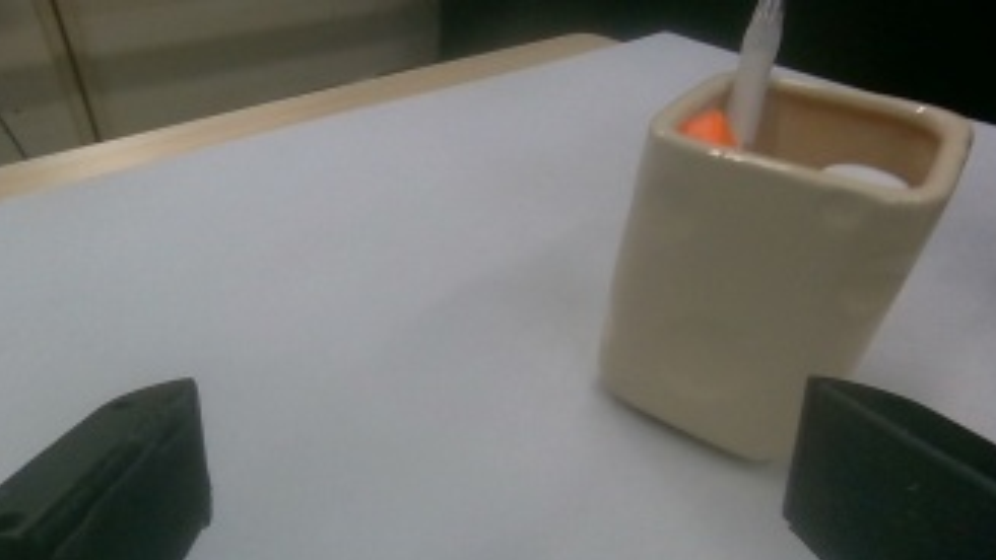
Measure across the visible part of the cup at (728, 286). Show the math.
Actual span ~ 12.8 cm
Opposite edges: (652, 416), (845, 88)
Apparent span = sqrt((845 - 652)**2 + (416 - 88)**2) = 381 px
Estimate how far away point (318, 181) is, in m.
0.40
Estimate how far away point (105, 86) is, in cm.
135.1
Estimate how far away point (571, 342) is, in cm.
29.1
